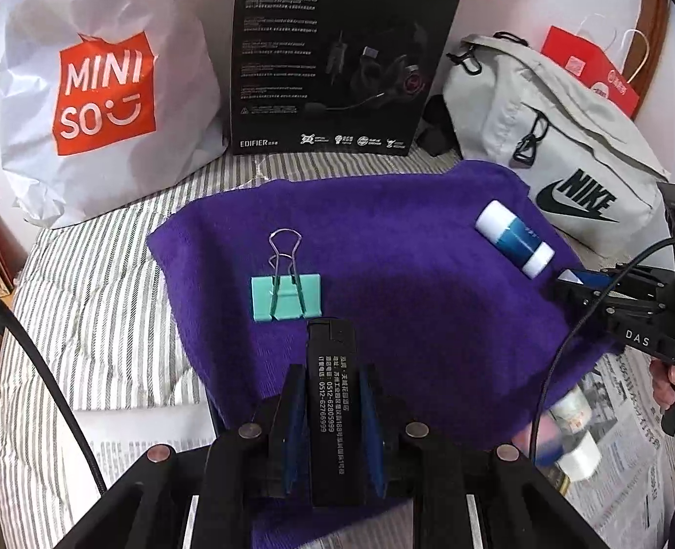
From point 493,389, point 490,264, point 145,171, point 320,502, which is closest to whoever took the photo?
point 320,502

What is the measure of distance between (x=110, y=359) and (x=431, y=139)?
421 millimetres

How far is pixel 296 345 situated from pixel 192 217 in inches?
4.22

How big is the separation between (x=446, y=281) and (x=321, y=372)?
0.475 feet

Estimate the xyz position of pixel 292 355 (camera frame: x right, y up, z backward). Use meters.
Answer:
(-0.026, -0.046, -0.167)

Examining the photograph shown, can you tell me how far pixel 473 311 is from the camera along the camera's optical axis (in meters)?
0.21

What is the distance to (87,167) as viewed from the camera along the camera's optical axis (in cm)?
16.4

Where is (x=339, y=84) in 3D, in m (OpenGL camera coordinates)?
(0.003, 0.189, -0.255)

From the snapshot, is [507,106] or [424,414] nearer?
[424,414]

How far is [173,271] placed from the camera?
0.16 metres

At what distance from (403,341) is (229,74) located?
0.28 meters

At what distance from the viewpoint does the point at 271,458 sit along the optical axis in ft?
0.21

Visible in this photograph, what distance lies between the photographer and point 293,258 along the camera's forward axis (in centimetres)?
20.6

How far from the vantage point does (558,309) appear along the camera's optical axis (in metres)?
0.23

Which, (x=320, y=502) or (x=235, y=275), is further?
(x=235, y=275)

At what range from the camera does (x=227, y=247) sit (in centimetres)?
19.2

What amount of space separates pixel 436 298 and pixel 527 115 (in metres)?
0.24

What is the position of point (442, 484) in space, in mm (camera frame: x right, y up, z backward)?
(24, -46, -52)

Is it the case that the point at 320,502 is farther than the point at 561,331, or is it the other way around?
the point at 561,331

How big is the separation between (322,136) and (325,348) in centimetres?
25.6

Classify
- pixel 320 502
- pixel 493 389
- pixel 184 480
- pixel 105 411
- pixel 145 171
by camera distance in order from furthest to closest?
pixel 145 171 > pixel 493 389 > pixel 105 411 > pixel 320 502 > pixel 184 480

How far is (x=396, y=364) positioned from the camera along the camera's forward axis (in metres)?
0.17

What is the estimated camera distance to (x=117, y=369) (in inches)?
5.71
